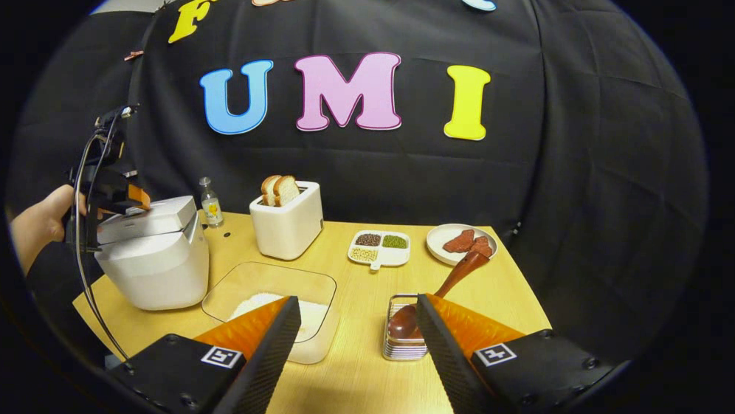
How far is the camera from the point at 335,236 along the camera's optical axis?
2.266 ft

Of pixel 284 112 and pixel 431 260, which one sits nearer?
pixel 431 260

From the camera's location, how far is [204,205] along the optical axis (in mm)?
654

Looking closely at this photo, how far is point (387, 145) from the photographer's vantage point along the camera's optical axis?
768mm

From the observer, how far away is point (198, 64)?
58.1 centimetres

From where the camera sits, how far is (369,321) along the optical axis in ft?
1.27

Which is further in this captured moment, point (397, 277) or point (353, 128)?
point (353, 128)

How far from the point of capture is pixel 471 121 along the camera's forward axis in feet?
2.39

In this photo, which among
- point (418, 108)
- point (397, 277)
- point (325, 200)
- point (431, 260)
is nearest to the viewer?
point (397, 277)

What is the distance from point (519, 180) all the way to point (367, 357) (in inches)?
34.85

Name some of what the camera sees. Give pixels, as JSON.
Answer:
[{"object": "wire chopstick holder", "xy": [403, 336]}, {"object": "glossy wooden spoon", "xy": [467, 267]}, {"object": "table", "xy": [356, 395]}]

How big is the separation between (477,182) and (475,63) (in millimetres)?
511

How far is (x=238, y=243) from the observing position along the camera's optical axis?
62.0cm

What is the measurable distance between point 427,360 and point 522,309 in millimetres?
235

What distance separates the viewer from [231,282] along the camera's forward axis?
371 mm

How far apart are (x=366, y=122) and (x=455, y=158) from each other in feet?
1.13

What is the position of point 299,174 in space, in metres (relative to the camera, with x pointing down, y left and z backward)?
(-0.130, 0.243, -0.811)

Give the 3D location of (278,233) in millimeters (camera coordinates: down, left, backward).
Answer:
(74, 211, -532)
